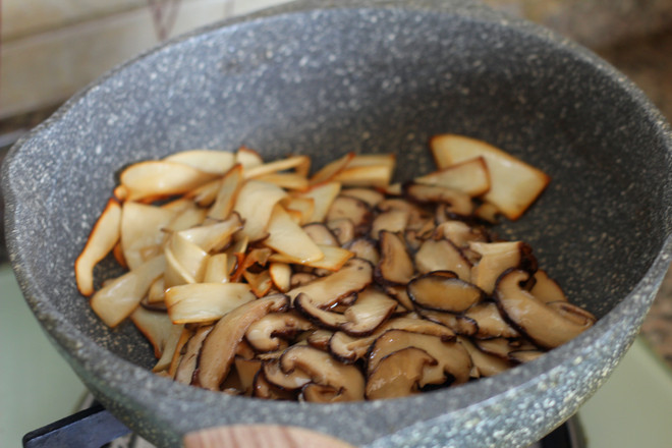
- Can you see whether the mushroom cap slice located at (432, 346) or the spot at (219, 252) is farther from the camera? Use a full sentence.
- In terms of distance to the camera, between the mushroom cap slice located at (432, 346) and the spot at (219, 252) the larger belongs to the spot at (219, 252).
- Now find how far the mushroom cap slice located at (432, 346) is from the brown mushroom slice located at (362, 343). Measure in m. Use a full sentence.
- Going straight from the brown mushroom slice located at (362, 343) to the mushroom cap slice located at (432, 346) covers 0.028 m.
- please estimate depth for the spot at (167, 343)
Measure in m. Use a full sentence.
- The depth of the spot at (167, 343) is 0.411 m.
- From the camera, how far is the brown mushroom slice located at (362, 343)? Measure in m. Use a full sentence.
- The picture puts the brown mushroom slice located at (362, 343) at a depth of 0.384 m.
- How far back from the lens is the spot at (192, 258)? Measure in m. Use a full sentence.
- The estimated depth of the spot at (192, 258) from the camera is 0.418 m.
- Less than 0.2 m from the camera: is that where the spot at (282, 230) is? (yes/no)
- No
